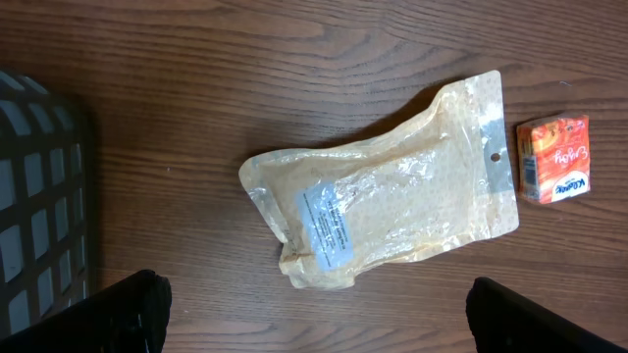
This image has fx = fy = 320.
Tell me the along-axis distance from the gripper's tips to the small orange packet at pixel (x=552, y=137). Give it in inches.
Around 7.8 inches.
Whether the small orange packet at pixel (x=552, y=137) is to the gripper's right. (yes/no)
Yes.
